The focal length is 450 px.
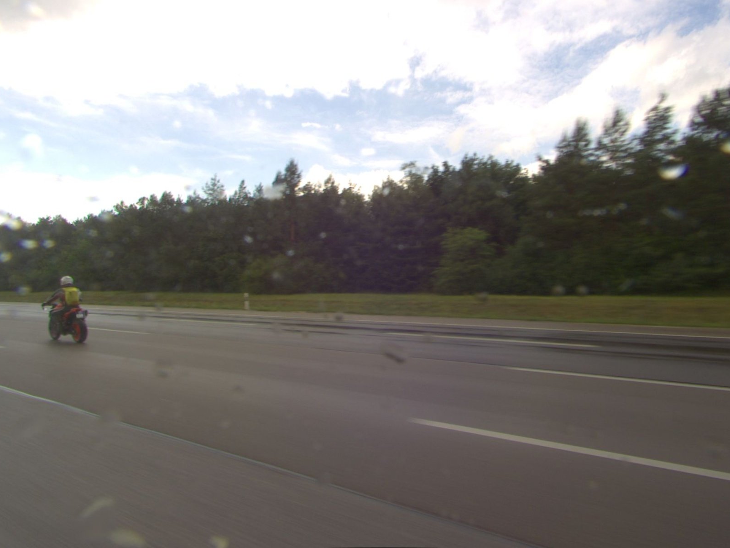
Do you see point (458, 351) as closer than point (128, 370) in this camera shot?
No

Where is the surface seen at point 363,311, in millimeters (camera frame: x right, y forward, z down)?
(-72, 24144, 1940)

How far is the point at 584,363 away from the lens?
843 centimetres

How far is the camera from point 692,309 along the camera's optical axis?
19124mm

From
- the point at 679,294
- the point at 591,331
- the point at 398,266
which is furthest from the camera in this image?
the point at 398,266

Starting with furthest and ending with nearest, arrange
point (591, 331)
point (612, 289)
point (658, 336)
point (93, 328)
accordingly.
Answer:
point (612, 289)
point (591, 331)
point (658, 336)
point (93, 328)

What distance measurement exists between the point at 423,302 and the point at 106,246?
47552 millimetres

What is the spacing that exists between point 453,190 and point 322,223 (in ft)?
41.3

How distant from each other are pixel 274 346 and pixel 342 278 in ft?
99.9

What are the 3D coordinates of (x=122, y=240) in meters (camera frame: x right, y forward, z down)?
(-29.47, 55.73, -3.91)

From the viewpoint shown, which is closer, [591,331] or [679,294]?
[591,331]

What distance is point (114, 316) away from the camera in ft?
38.8

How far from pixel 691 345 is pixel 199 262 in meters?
41.1

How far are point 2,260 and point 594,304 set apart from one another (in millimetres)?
78733

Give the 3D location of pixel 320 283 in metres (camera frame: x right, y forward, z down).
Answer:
(-3.85, 38.98, 0.83)

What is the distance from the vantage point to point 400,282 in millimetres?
39746

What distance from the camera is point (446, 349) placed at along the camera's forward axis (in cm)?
1034

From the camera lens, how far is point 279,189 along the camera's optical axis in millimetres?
42102

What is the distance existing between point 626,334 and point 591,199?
52.9 feet

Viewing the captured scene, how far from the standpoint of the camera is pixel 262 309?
27147 millimetres

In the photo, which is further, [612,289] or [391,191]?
[391,191]

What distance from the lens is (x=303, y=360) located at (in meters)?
9.00

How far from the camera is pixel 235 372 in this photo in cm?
773
